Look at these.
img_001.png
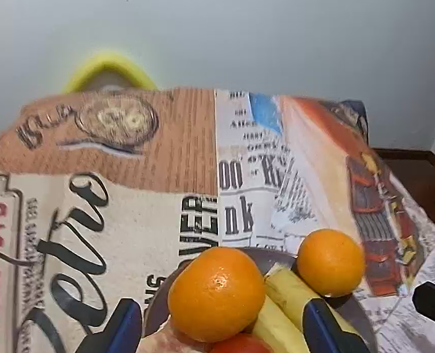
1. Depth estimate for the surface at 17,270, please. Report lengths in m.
0.249 m
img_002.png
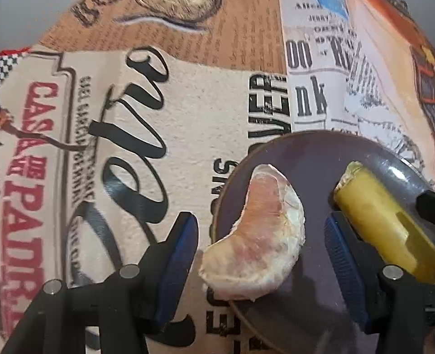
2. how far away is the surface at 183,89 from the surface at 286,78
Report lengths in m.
0.113 m
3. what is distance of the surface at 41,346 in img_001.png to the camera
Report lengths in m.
0.188 m
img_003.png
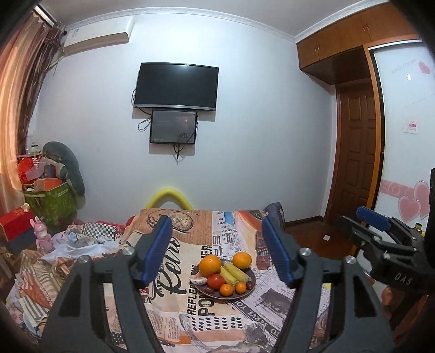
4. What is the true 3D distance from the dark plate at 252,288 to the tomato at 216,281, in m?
0.105 m
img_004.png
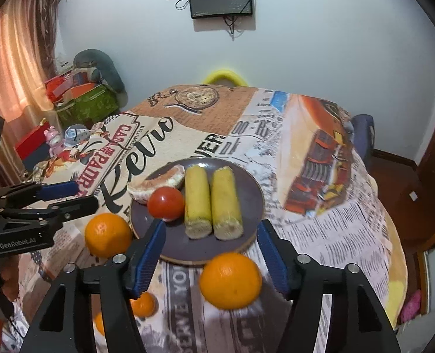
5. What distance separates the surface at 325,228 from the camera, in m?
0.218 m
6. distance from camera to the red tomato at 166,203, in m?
0.218 m
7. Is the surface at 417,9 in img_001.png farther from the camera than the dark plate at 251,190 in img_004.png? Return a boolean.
true
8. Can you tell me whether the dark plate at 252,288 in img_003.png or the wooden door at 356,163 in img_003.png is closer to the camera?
the dark plate
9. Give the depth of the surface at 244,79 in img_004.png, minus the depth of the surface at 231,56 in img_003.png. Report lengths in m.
-0.260 m
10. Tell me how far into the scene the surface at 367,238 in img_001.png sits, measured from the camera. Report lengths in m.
0.336 m
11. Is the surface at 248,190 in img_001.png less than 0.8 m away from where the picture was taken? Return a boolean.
true
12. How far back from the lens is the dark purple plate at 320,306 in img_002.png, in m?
0.160 m
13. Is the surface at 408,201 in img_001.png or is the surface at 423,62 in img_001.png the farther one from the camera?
the surface at 423,62 in img_001.png
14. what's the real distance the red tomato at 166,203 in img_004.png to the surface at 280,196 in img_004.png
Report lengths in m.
0.166 m
